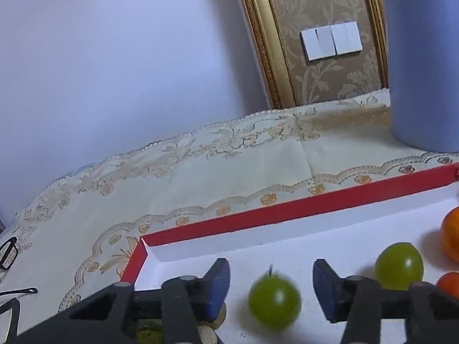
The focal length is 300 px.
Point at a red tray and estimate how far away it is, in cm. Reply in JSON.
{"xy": [288, 209], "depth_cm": 24.9}
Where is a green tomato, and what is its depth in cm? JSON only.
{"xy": [275, 302], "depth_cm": 16.6}
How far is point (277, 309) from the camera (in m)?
0.166
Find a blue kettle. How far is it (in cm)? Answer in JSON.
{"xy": [446, 55], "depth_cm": 25.8}
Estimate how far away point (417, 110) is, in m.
0.316
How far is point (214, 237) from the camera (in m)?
0.259
